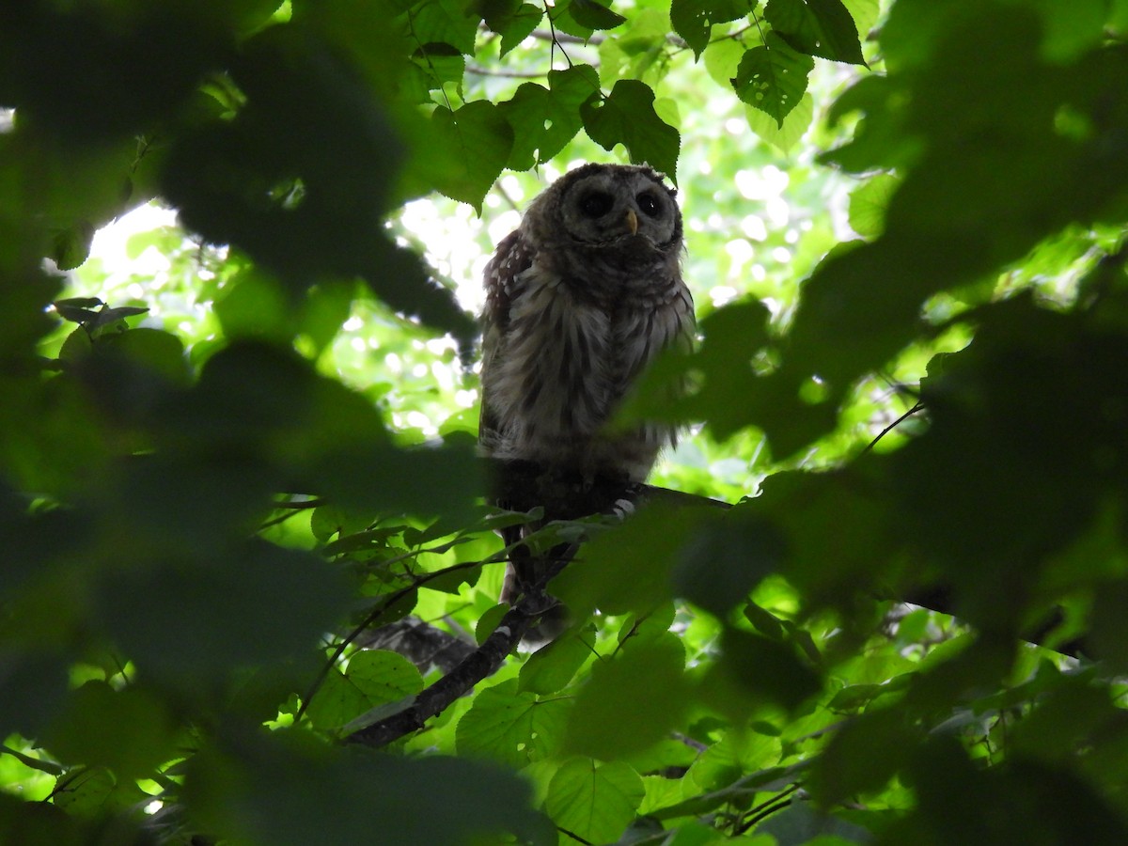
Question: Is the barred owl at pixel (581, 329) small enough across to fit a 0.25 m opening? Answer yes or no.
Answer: yes

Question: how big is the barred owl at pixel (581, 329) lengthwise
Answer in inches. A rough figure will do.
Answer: 17 in

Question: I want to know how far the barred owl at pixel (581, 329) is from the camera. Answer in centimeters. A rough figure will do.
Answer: 138 cm

